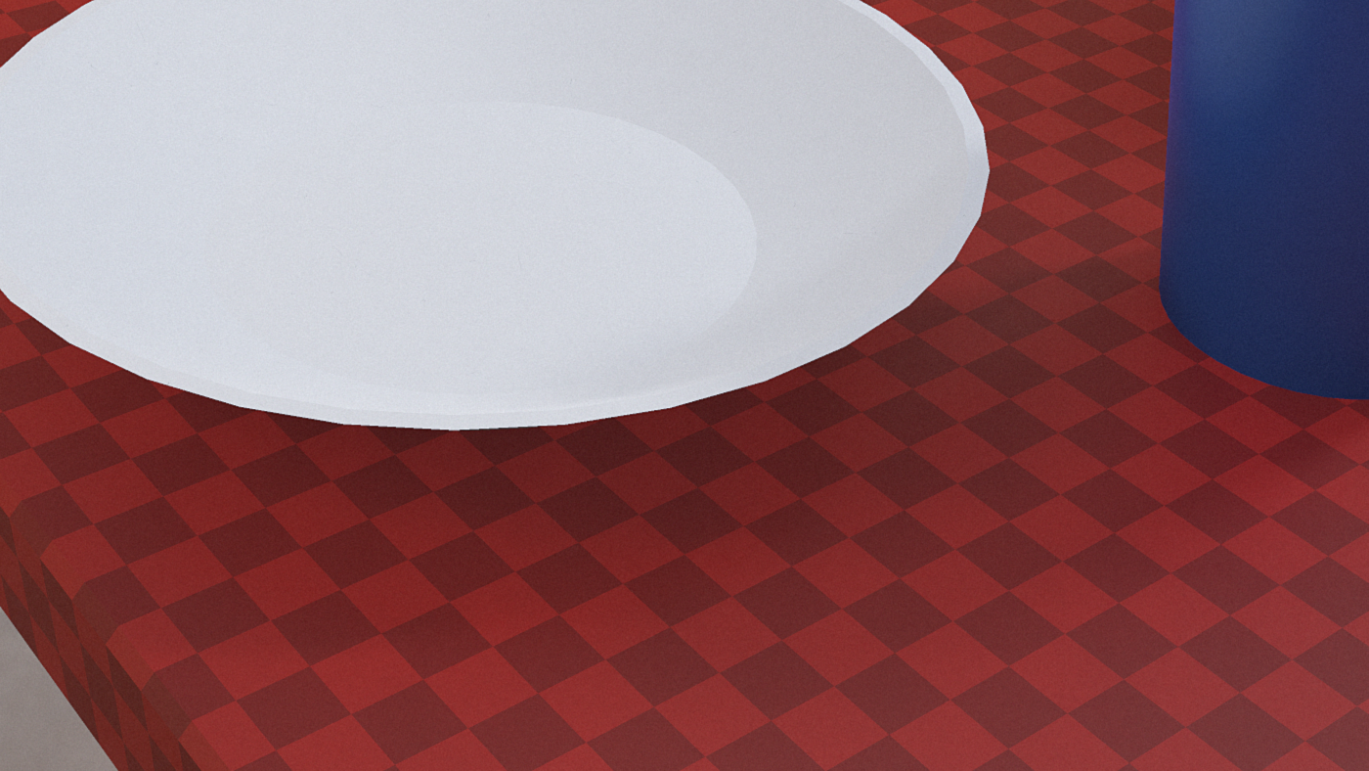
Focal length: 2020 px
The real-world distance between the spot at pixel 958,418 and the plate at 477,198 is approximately 88 mm.
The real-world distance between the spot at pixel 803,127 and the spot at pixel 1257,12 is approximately 88 mm.
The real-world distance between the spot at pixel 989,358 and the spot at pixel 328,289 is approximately 99 mm.
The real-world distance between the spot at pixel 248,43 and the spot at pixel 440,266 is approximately 65 mm.
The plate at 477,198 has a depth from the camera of 326 mm.
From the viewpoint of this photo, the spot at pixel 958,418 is 289 mm away.
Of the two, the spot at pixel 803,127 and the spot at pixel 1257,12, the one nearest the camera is the spot at pixel 1257,12.
